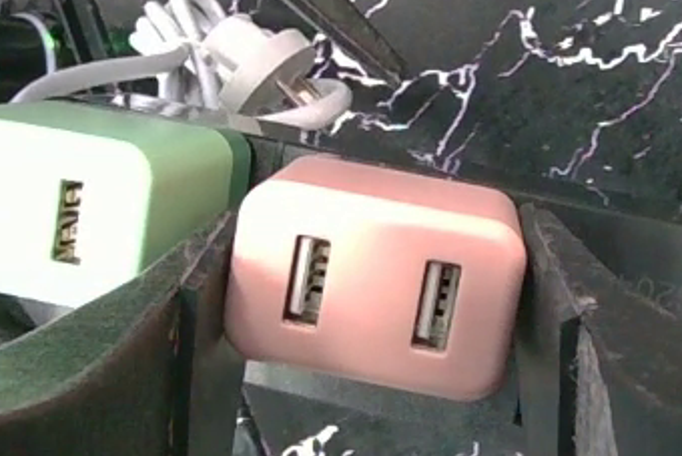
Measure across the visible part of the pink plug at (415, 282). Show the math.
True span ≈ 3.9 cm
Opposite edges: (236, 247), (515, 302)
Apparent span = √((515 - 236)² + (302 - 247)²) = 284 px
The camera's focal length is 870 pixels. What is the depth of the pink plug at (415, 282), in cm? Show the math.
Depth = focal length · true span / apparent span = 870 · 3.9 / 284 = 11.9 cm
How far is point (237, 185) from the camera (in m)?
0.160
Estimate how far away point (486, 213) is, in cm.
12.1
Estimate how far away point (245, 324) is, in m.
0.119
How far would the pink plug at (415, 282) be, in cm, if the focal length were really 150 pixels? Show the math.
Depth = focal length · true span / apparent span = 150 · 3.9 / 284 = 2.1 cm
